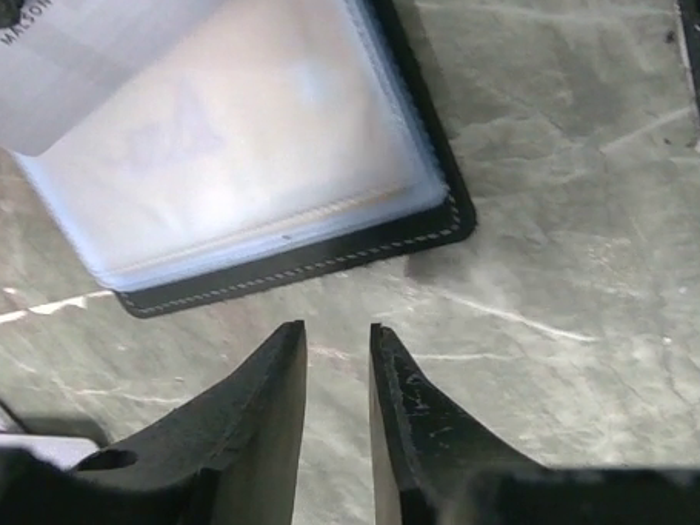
Give me the depth of the spot at (x=514, y=16).
Options: 3 cm | 12 cm | 6 cm
12 cm
Give me the depth of the spot at (x=82, y=245).
Options: 24 cm | 17 cm
17 cm
Give me the depth of the spot at (x=554, y=438).
Options: 17 cm | 29 cm
17 cm
Give me the depth of the spot at (x=551, y=444).
Options: 29 cm | 17 cm | 6 cm | 11 cm
17 cm
Give me the depth of the spot at (x=410, y=379).
Options: 15 cm | 22 cm | 11 cm
11 cm
